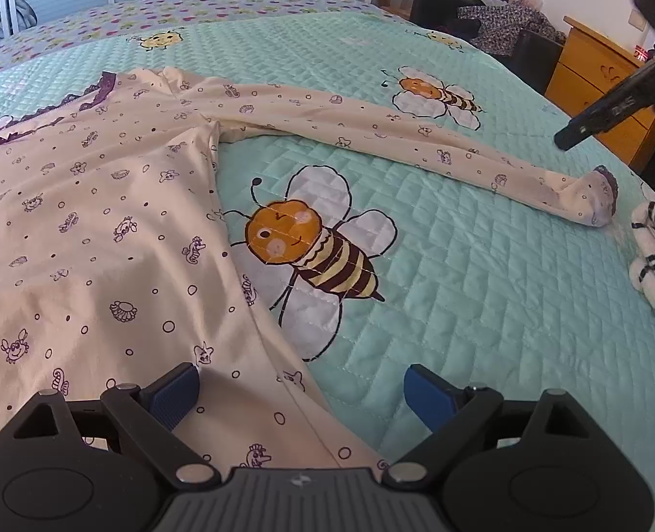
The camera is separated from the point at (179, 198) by 19.5 centimetres.
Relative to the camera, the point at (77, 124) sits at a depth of 26.1 centimetres.
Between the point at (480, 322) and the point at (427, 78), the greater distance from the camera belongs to the point at (427, 78).
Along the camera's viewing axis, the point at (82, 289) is 15.2 centimetres out.
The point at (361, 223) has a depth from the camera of 22.3 centimetres.
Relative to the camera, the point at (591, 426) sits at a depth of 6.6 centimetres.
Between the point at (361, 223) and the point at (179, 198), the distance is 11.0 centimetres.
